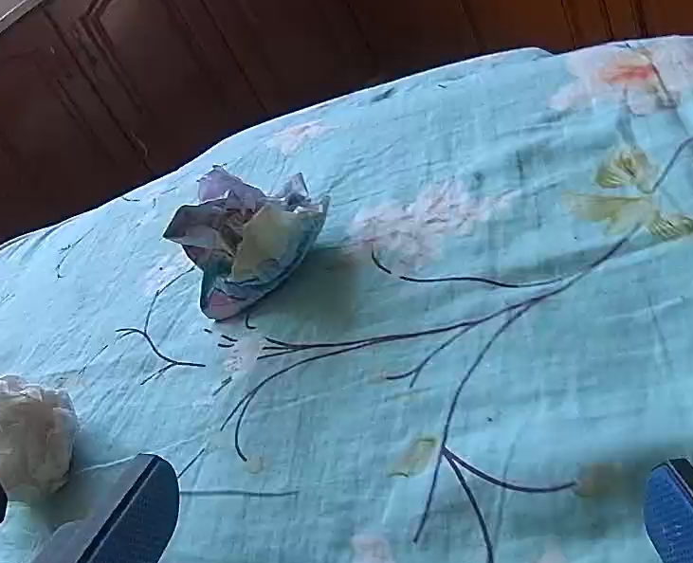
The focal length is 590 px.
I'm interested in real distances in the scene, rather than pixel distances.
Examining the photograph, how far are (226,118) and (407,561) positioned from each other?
1412mm

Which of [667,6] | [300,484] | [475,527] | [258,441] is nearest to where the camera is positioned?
[475,527]

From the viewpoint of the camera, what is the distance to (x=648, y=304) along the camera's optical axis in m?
0.17

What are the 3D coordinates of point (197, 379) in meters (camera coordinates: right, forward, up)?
(-0.065, 0.247, -0.042)

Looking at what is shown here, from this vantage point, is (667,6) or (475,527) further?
(667,6)

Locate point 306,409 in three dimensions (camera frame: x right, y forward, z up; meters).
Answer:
(-0.014, 0.204, -0.045)

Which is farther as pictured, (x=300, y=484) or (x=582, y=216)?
(x=582, y=216)

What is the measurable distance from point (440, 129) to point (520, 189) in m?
0.09

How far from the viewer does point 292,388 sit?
215mm

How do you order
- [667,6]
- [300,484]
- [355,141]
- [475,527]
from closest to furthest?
[475,527], [300,484], [355,141], [667,6]

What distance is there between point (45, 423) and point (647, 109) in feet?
1.02

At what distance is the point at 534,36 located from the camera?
0.93 meters

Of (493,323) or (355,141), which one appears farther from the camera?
(355,141)

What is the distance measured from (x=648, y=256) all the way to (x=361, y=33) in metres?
1.45

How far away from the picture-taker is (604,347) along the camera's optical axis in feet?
0.54

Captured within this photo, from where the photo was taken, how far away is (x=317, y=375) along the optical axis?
21.4 cm

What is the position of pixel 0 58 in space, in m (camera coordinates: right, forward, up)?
(-0.829, 1.131, 0.522)

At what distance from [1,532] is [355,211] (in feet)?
0.80

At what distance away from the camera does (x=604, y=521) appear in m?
0.13

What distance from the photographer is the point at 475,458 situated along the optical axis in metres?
0.16

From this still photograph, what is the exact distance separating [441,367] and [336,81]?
4.673 feet

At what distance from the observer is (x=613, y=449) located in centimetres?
13.8

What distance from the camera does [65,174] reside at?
131.7cm
